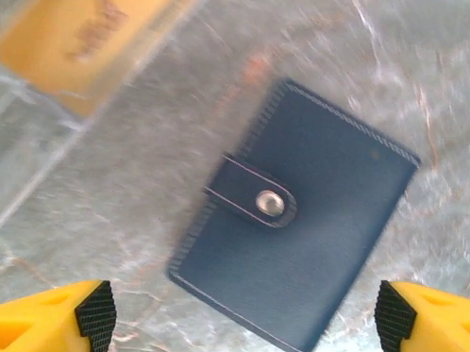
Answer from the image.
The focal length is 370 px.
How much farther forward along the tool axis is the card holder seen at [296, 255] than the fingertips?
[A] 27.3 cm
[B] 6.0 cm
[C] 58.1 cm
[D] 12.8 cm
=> [B] 6.0 cm
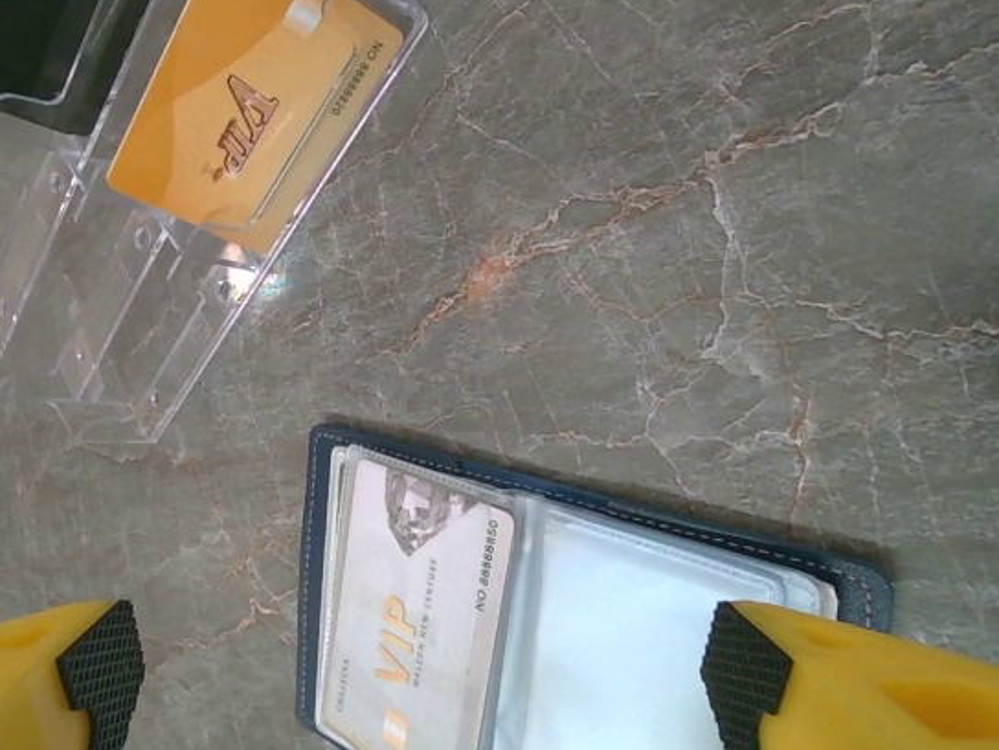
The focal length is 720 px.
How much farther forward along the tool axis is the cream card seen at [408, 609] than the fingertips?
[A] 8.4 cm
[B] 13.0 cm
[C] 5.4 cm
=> [A] 8.4 cm
